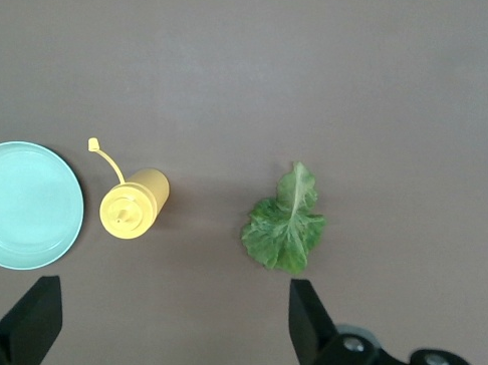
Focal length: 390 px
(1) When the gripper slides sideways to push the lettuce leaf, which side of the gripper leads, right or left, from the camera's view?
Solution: right
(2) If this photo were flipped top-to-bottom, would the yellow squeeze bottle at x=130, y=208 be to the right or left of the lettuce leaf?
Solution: left
